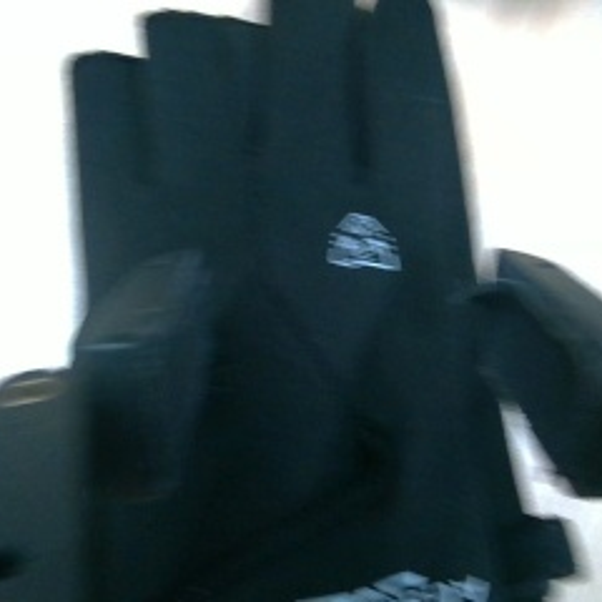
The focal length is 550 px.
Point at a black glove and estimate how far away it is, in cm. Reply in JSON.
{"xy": [304, 252], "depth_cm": 14.0}
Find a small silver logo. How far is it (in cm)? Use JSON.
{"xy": [362, 239], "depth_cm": 14.4}
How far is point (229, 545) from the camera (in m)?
0.107
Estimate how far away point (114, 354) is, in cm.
7.3
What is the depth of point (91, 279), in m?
0.137
